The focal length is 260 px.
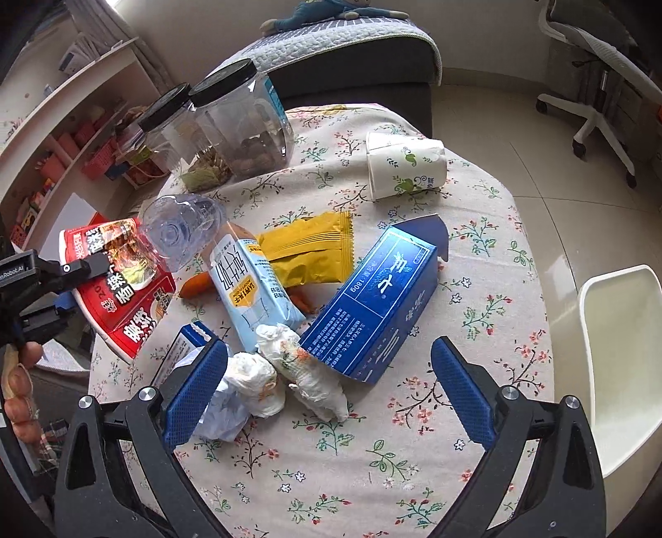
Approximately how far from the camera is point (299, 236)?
218 mm

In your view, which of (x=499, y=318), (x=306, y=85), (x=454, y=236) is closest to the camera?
(x=499, y=318)

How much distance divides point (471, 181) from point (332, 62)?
397 mm

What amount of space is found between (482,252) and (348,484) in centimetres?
23.4

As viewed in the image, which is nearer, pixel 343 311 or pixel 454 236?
pixel 343 311

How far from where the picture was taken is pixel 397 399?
17.6cm

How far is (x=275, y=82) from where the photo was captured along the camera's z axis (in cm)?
45.6

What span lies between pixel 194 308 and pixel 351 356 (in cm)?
20.4

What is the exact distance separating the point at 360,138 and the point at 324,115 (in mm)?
100

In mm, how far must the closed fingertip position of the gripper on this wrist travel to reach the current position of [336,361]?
26

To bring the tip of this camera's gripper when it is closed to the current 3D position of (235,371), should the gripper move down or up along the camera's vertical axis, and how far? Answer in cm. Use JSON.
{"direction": "down", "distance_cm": 3.6}

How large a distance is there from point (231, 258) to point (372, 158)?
0.161m

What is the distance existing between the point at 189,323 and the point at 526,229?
2.251ft

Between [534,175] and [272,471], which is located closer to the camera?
[272,471]

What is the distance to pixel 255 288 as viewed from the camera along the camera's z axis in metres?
0.200

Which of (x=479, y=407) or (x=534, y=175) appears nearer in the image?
(x=479, y=407)

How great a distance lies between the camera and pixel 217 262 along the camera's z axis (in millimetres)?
220

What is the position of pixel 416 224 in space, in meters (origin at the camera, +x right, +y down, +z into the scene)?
(0.063, -0.034, 0.179)

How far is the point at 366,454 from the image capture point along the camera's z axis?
0.158 m

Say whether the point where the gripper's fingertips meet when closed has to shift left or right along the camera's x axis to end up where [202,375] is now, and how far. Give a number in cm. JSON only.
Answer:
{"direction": "left", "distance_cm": 5.2}

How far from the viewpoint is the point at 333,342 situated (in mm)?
154

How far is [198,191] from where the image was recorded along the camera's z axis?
1.210 ft

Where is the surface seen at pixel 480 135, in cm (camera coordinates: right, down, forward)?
(49.2, -44.5, 65.1)

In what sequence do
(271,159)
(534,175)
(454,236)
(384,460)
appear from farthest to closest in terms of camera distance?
(534,175) > (271,159) > (454,236) > (384,460)

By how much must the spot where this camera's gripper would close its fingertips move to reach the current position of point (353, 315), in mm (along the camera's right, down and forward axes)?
(13, -9, 30)

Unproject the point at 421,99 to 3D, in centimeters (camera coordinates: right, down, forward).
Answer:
(20.8, -39.4, 46.6)

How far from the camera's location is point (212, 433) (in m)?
0.156
